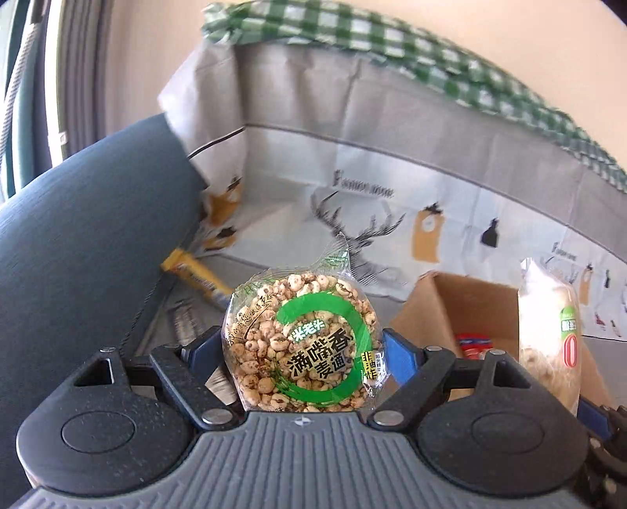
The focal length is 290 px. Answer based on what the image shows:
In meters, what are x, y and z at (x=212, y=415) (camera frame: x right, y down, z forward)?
(-0.022, 0.037, 0.061)

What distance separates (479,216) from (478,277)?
0.433 feet

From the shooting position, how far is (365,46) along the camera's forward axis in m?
0.397

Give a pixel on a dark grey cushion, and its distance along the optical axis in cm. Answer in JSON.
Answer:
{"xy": [86, 234], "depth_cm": 20.3}

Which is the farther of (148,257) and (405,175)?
(405,175)

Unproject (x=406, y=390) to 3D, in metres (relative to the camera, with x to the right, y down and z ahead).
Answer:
(0.028, 0.035, 0.070)

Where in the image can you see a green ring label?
(301, 345)

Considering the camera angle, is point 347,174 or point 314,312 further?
point 347,174

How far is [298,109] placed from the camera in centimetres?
45.8

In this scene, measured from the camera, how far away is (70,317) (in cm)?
16.6

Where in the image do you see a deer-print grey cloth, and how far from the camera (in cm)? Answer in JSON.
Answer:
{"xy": [352, 156], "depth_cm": 51.1}

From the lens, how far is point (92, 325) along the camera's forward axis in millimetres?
192

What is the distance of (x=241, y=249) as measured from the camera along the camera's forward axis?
446 mm

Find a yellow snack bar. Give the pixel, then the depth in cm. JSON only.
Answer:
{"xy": [195, 274], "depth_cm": 34.2}

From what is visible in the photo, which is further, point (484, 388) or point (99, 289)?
point (99, 289)

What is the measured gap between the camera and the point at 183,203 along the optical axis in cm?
36.9

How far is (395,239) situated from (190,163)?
40.3 centimetres

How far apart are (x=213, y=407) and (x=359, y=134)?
0.522 m

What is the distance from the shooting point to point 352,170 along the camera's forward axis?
0.520 m

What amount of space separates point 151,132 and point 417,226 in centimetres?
51.6

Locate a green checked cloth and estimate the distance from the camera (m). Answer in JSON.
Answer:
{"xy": [392, 42], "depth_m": 0.398}

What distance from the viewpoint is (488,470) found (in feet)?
0.124
